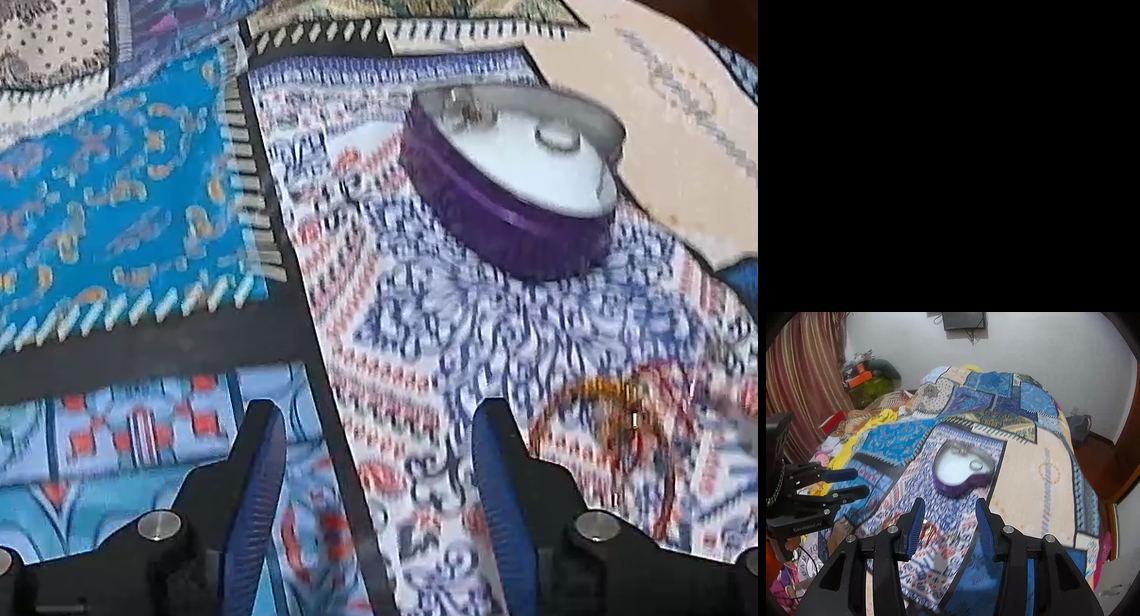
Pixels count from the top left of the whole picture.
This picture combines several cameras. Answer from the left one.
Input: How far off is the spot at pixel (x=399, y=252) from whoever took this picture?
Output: 226 mm or so.
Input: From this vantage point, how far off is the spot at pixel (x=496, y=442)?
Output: That's 105 mm.
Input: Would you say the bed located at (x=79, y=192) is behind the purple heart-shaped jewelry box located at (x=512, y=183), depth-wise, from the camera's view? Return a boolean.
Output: True
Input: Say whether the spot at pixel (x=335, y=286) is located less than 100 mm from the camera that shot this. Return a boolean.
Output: False
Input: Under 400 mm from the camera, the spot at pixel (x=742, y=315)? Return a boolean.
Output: True
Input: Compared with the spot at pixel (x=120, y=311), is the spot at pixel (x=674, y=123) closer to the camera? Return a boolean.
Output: False
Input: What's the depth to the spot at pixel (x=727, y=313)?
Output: It's about 204 mm away.
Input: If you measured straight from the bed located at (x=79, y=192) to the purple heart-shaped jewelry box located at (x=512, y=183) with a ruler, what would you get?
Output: Estimated: 206 mm.
